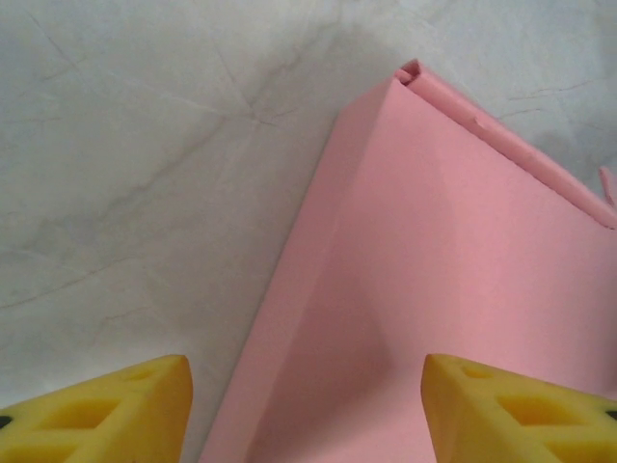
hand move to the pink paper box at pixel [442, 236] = Right 0.039 meters, up 0.024 meters, forward 0.029 meters.
